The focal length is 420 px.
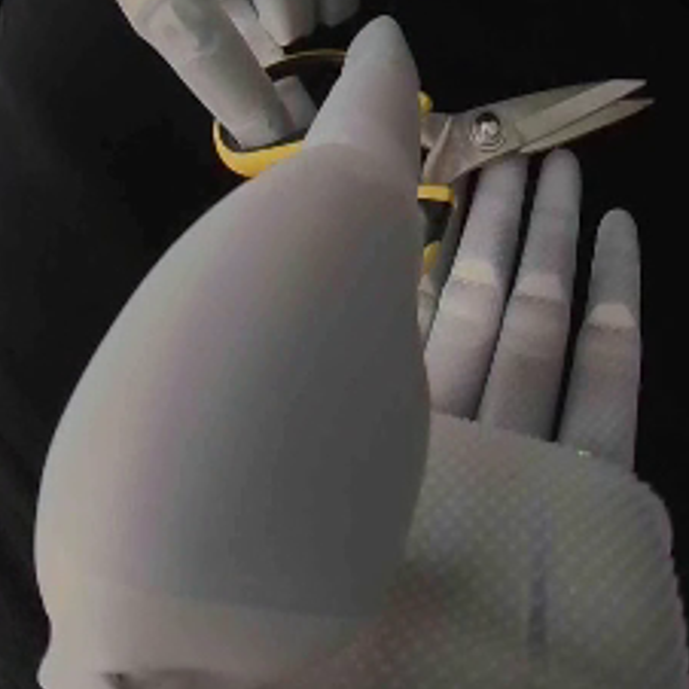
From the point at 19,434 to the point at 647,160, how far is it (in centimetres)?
112.4

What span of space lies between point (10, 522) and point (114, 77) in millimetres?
800

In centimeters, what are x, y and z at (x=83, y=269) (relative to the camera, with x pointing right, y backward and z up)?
(-46.3, -64.5, 8.3)

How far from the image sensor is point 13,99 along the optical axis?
0.701m

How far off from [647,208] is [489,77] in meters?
0.239

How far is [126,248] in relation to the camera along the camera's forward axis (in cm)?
61.6

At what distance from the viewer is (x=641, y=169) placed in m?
0.415

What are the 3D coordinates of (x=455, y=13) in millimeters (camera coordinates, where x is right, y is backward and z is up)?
(156, -456, 338)

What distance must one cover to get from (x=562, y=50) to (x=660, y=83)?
0.139 meters

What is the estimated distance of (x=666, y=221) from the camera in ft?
1.361

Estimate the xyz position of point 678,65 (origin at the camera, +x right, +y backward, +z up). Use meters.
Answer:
(0.450, -0.388, 0.251)

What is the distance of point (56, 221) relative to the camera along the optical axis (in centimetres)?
66.2

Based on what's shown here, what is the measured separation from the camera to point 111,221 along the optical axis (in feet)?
2.049

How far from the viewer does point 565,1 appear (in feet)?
1.373

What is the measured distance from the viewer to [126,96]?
0.612m

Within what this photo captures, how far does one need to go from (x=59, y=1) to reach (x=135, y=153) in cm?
47.7

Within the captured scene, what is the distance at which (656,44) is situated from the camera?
0.393m
